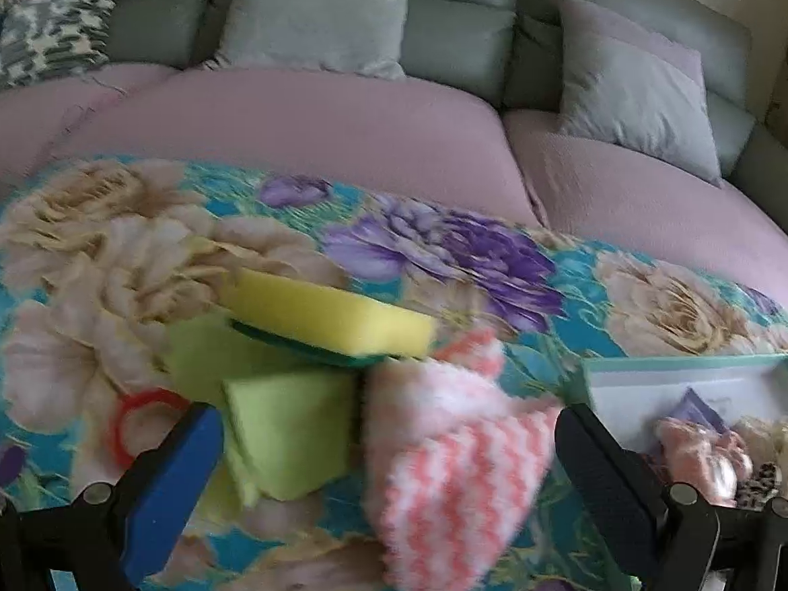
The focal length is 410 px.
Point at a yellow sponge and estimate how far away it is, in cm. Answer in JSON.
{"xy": [330, 318], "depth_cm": 16.1}
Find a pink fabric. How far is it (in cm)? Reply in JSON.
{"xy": [412, 136], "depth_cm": 53.2}
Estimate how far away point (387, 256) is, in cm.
33.4
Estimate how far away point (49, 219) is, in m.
0.298
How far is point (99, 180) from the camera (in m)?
0.360
